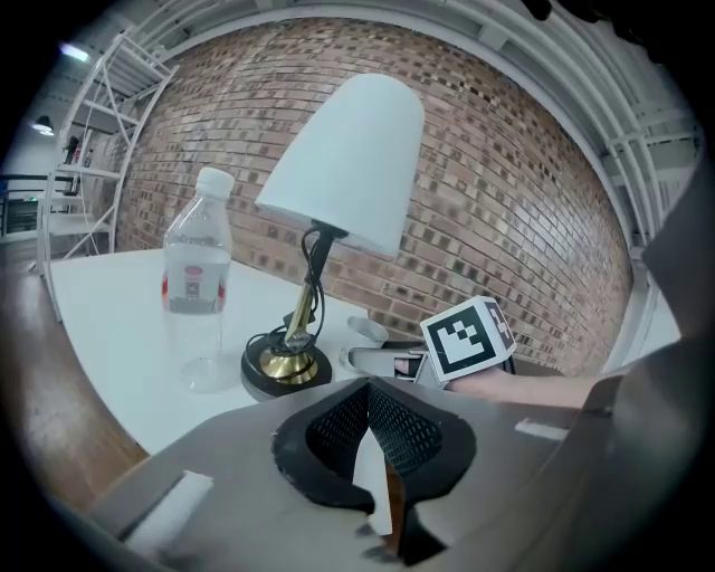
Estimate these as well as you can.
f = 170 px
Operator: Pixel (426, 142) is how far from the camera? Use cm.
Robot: Approx. 51.4 cm
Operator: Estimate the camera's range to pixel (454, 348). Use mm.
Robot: Approx. 142 mm
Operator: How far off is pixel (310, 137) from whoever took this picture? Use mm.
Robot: Approx. 109 mm
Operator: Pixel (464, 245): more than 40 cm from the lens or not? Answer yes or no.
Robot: Yes
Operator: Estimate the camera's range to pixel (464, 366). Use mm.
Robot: Approx. 132 mm
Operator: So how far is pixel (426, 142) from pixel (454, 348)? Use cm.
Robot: Approx. 74.9 cm
